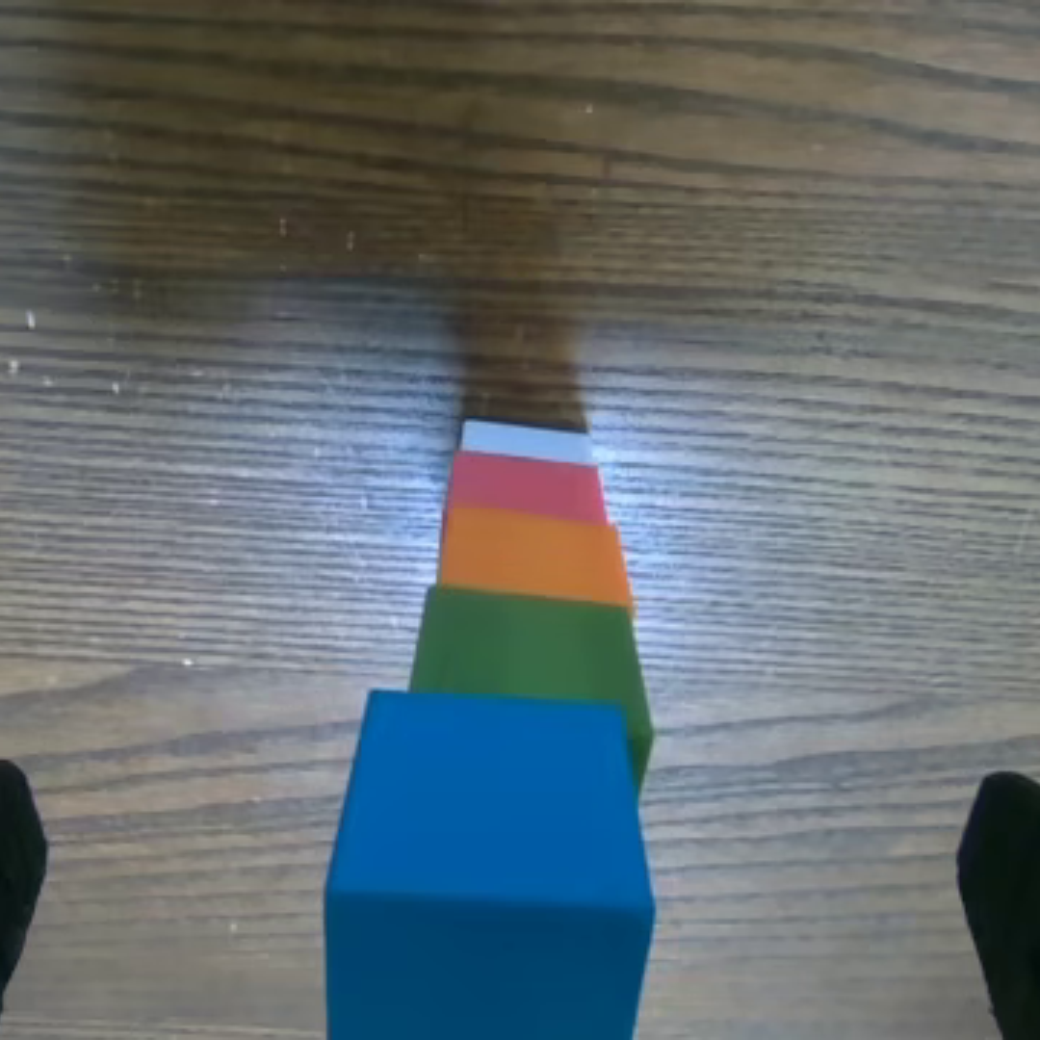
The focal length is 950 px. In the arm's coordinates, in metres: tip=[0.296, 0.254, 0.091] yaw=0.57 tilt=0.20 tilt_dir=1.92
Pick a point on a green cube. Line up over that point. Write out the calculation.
Green cube: pixel (504, 645)
Where the gripper would land: (505, 809)
Gap right in the image ≈ -0.001 m
Gap up in the image ≈ 0.003 m
Image right, in the arm's axes = (cos(yaw), sin(yaw)) = (cos(0.57), sin(0.57)) = (0.842, 0.540)
Image up, in the arm's axes = (-sin(yaw), cos(yaw)) = (-0.540, 0.842)
Move = gap right * image right + gap up * image up = -0.001 * (0.842, 0.540) + 0.003 * (-0.540, 0.842) = (-0.002, 0.002) m
New position = tip + move = (0.296, 0.254) + (-0.002, 0.002) = (0.294, 0.256) m
Length of the move = sqrt((-0.002)^2 + 0.002^2) = 0.003 m
Lined up before moving (within 0.02 m)? 0.003 < 0.02, so yes
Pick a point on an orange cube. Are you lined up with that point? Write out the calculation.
Orange cube: pixel (515, 553)
Where the gripper would land: (505, 809)
Gap right in the image ≈ 0.000 m
Gap up in the image ≈ 0.006 m
Image right, in the arm's axes = (cos(yaw), sin(yaw)) = (cos(0.57), sin(0.57)) = (0.842, 0.540)
Image up, in the arm's axes = (-sin(yaw), cos(yaw)) = (-0.540, 0.842)
Move = gap right * image right + gap up * image up = 0.000 * (0.842, 0.540) + 0.006 * (-0.540, 0.842) = (-0.003, 0.005) m
New position = tip + move = (0.296, 0.254) + (-0.003, 0.005) = (0.293, 0.259) m
Length of the move = sqrt((-0.003)^2 + 0.005^2) = 0.006 m
Lined up (within 0.02 m)? 0.006 < 0.02, so yes
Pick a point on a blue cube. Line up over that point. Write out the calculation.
Blue cube: pixel (489, 891)
Where the gripper would land: (505, 809)
Gap right in the image ≈ -0.001 m
Gap up in the image ≈ 0.002 m
Image right, in the arm's axes = (cos(yaw), sin(yaw)) = (cos(0.57), sin(0.57)) = (0.842, 0.540)
Image up, in the arm's axes = (-sin(yaw), cos(yaw)) = (-0.540, 0.842)
Move = gap right * image right + gap up * image up = -0.001 * (0.842, 0.540) + 0.002 * (-0.540, 0.842) = (-0.002, 0.001) m
New position = tip + move = (0.296, 0.254) + (-0.002, 0.001) = (0.294, 0.255) m
Length of the move = sqrt((-0.002)^2 + 0.001^2) = 0.002 m
Lined up before moving (within 0.02 m)? 0.002 < 0.02, so yes
